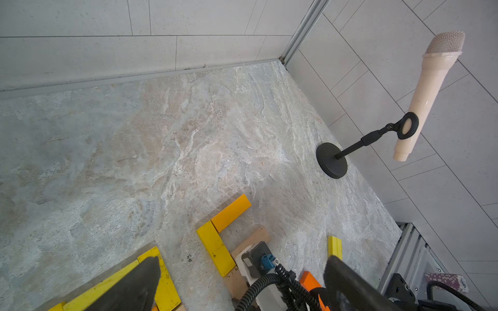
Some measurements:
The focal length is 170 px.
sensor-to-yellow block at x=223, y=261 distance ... 31 cm
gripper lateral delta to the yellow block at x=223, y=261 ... left 3 cm
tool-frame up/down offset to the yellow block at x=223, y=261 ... down 20 cm
